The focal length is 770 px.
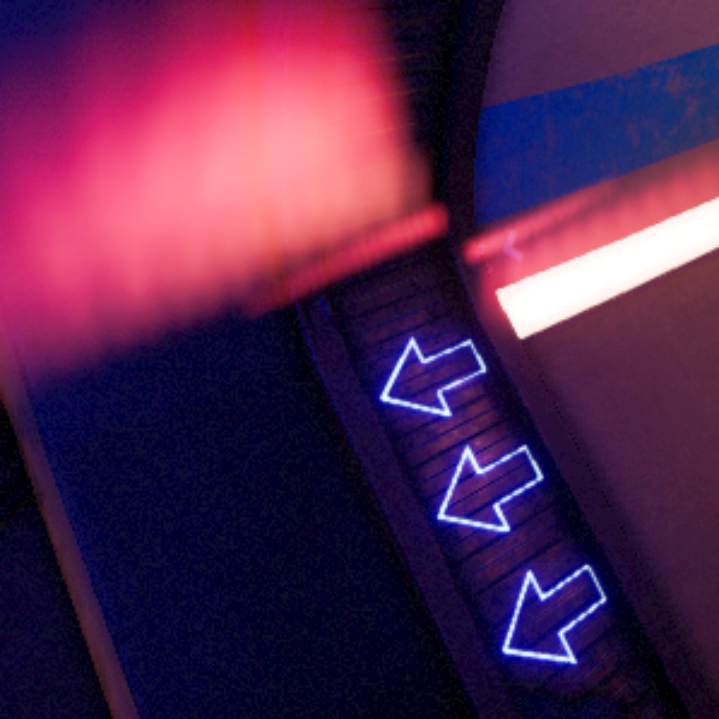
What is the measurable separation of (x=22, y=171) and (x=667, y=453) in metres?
8.36

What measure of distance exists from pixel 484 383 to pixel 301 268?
2651mm

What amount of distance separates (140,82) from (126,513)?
3.91 metres

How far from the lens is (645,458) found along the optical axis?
10179 mm

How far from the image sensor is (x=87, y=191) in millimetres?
7204

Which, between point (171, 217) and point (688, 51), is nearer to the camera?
point (171, 217)

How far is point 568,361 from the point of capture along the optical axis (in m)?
10.3

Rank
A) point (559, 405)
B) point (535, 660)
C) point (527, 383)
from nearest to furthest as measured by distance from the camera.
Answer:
point (535, 660)
point (527, 383)
point (559, 405)

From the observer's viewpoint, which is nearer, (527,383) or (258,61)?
(258,61)

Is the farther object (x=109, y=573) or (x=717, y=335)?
(x=717, y=335)

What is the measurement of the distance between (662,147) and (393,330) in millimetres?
5409

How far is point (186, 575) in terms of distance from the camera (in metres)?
7.67

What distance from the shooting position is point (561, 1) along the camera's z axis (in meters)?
8.40

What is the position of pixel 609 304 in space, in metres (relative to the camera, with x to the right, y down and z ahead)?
(3.63, -0.83, 10.77)

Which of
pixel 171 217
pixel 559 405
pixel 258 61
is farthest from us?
pixel 559 405

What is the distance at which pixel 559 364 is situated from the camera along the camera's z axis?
33.5 feet

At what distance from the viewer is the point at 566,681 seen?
8.39 meters

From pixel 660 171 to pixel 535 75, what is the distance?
311cm

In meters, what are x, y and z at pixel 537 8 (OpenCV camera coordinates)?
(2.07, -4.12, 8.30)

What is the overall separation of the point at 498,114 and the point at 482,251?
5.85ft

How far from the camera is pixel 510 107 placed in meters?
9.29

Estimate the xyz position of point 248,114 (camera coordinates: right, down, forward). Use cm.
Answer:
(-108, -247, 756)

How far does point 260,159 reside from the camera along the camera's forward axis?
782cm
